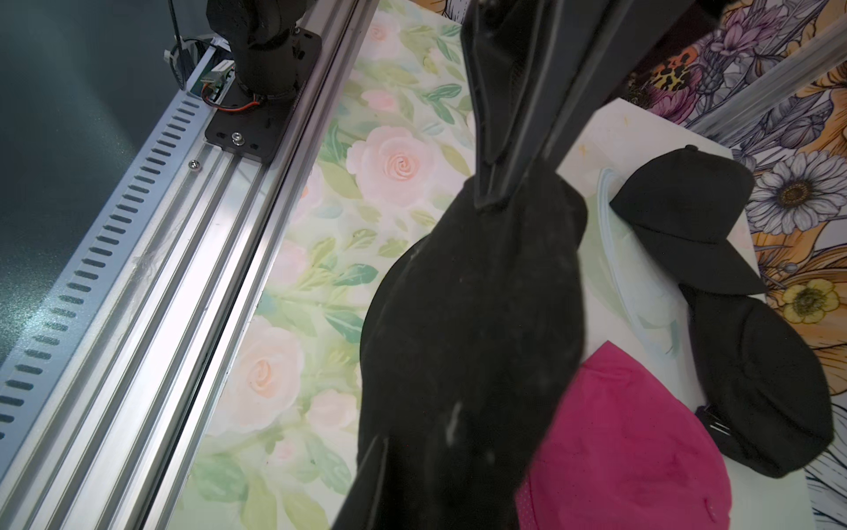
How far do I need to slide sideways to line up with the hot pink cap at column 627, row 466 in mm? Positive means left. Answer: -177
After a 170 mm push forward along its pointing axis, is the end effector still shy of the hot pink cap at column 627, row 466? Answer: No
